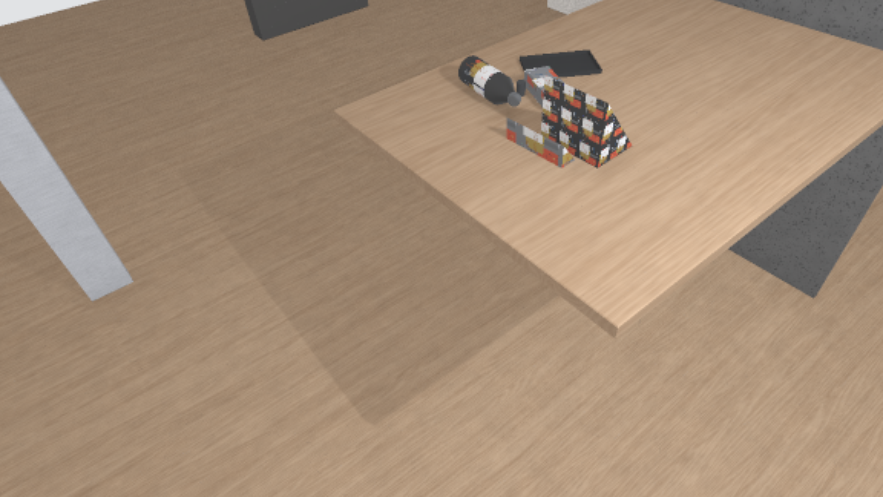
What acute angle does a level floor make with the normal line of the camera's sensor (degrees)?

44

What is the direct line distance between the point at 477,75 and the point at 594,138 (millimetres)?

353

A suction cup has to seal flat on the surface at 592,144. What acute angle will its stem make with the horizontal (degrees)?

1

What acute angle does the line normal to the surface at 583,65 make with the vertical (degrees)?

2

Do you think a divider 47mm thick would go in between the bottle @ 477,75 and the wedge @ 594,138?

yes

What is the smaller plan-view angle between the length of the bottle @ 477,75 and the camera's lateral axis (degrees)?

59

